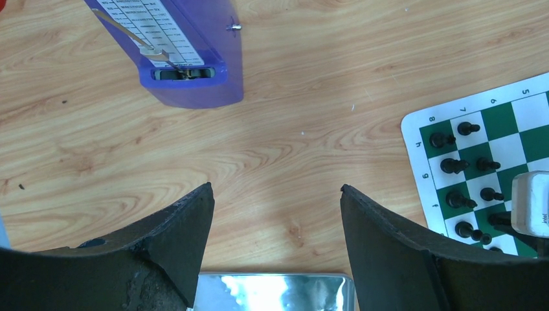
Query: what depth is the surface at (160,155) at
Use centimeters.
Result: Approx. 32.0 cm
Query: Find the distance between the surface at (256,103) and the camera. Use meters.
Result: Approx. 0.318 m
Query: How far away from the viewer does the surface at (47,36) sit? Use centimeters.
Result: Approx. 31.1 cm
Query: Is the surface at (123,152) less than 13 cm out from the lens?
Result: Nope
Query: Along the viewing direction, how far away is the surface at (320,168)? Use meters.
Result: Approx. 0.322 m
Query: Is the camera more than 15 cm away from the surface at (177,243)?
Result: Nope
